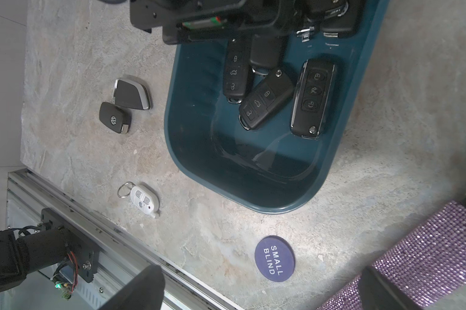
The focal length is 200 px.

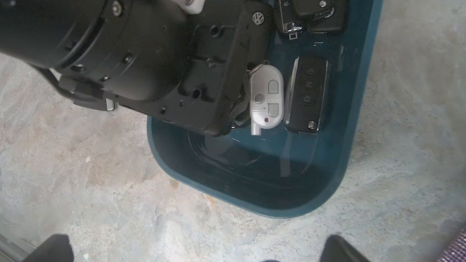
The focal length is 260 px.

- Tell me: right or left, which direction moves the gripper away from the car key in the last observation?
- left
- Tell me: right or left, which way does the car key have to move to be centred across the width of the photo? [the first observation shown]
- left
